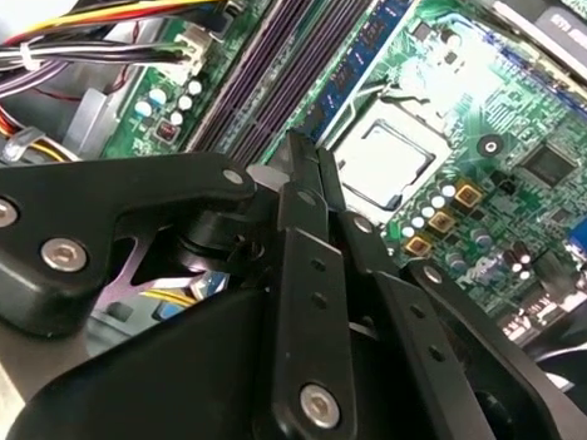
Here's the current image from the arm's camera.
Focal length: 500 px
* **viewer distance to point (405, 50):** 21.8cm
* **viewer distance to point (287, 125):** 24.0cm
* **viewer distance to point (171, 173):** 10.5cm
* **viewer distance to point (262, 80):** 22.3cm
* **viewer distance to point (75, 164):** 9.1cm
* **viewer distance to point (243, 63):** 21.6cm
